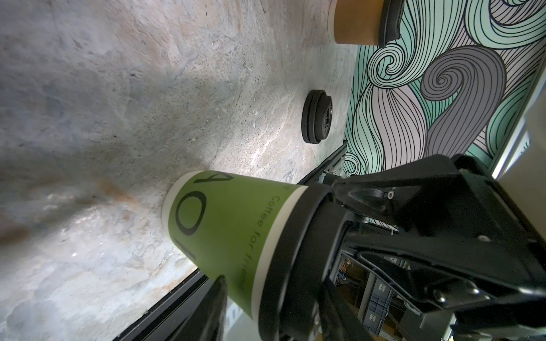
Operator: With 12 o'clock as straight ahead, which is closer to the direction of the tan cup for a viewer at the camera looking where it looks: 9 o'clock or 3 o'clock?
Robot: 3 o'clock
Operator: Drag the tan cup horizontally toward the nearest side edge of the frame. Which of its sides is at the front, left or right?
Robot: right
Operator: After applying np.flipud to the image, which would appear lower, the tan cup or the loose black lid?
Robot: the tan cup
